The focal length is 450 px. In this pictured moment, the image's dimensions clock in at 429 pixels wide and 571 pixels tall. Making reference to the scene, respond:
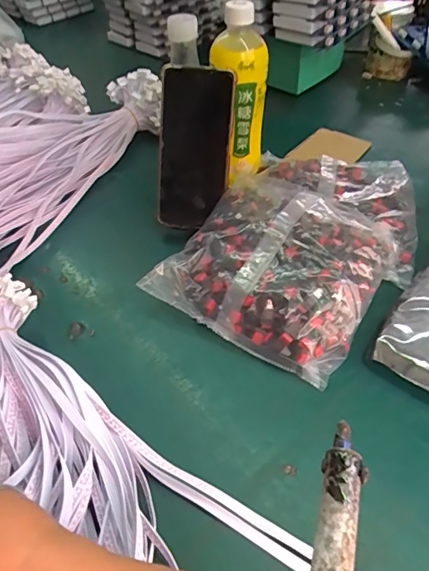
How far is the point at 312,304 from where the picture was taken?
0.389 m

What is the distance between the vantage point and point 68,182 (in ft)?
1.860

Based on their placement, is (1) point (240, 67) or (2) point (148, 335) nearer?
(2) point (148, 335)

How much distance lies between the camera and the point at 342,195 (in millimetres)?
507

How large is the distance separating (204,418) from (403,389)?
0.546 ft

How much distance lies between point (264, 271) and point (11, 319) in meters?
0.222

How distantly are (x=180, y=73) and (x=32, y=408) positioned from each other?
0.336m

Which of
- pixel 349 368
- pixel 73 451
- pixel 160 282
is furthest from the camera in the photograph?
pixel 160 282

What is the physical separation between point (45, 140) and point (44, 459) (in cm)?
41.9

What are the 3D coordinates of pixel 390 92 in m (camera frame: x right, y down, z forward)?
(0.297, -0.326, 0.768)

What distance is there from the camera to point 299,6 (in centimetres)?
63.8

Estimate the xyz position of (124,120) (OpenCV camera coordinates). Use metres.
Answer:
(-0.126, -0.232, 0.639)

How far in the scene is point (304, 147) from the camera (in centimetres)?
64.3

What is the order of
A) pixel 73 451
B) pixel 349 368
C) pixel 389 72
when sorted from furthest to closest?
pixel 389 72 → pixel 349 368 → pixel 73 451

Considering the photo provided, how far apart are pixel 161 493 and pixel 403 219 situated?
35.9 centimetres

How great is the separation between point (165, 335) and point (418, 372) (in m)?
0.221

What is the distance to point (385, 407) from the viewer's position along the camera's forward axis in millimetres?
369

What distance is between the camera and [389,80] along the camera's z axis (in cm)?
78.7

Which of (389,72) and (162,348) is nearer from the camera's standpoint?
(162,348)

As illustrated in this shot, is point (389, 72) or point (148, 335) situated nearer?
point (148, 335)

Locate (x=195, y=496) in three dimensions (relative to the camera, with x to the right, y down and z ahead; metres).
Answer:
(-0.013, 0.148, 0.319)

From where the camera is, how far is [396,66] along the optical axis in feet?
2.523

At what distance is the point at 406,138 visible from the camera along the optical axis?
697mm
